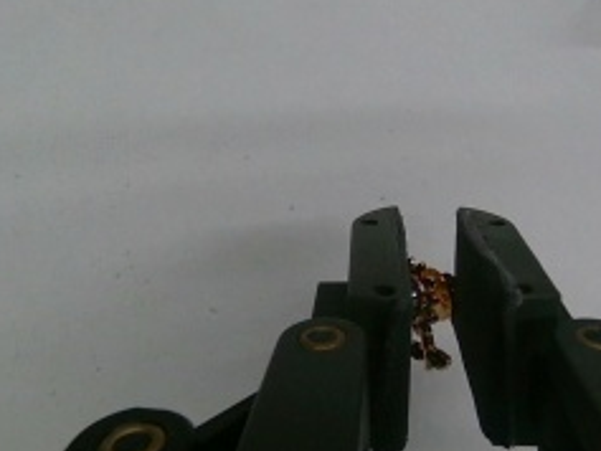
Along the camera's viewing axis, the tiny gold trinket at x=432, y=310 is 100mm out.
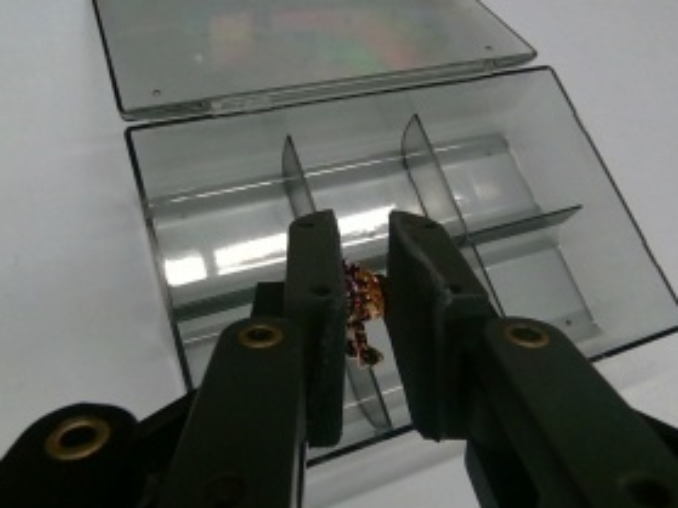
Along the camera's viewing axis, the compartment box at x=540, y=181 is 253mm out.
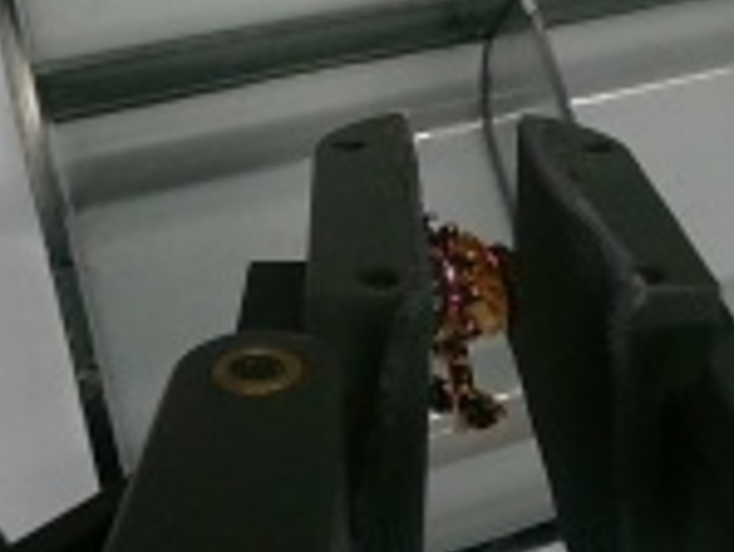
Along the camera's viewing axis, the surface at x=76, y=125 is 141mm out.
